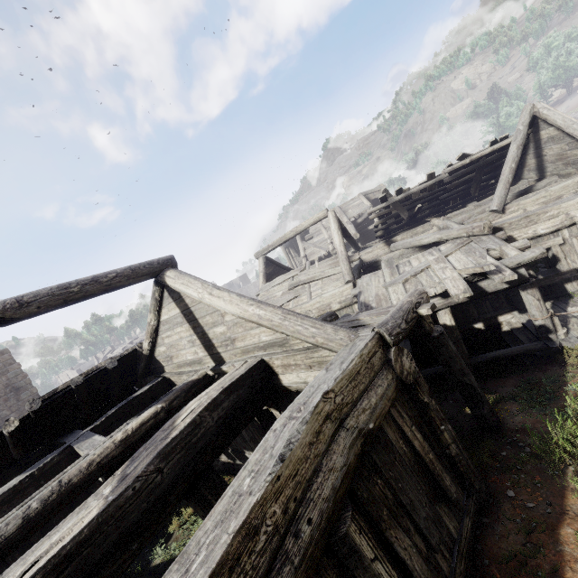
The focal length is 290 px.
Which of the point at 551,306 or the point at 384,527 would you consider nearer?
the point at 384,527

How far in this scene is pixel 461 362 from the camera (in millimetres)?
5977

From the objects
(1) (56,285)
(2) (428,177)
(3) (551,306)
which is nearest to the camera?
(1) (56,285)

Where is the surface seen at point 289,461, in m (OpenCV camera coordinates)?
(0.00, 1.48, 2.49)

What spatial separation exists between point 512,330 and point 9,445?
14.5m

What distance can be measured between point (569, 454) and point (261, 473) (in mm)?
5768

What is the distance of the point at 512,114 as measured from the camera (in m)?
64.5

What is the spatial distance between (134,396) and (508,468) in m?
8.26

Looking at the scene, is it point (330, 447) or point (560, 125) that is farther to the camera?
point (560, 125)

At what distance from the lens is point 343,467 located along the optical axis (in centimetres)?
279

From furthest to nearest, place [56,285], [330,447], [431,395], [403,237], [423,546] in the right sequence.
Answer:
[403,237] → [56,285] → [431,395] → [423,546] → [330,447]

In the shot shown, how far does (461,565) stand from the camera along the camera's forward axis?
3.68 m

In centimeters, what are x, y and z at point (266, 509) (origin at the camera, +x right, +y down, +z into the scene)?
(-17, 169, 222)

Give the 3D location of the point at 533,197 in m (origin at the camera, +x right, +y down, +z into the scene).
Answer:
(9.55, -3.58, 11.30)

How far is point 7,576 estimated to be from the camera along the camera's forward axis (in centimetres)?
294

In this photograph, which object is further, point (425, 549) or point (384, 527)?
point (425, 549)

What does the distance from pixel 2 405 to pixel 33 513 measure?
21.4m

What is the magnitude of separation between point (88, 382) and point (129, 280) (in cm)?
352

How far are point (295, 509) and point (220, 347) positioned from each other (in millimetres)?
4351

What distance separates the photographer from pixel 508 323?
401 inches

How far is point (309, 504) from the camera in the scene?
245 centimetres

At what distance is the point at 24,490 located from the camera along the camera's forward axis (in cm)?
572

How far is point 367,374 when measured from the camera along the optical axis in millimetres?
3641
